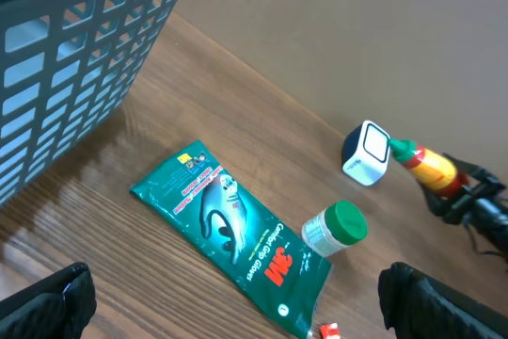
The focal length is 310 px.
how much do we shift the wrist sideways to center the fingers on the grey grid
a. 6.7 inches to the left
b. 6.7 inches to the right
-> a
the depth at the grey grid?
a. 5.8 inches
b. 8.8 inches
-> b
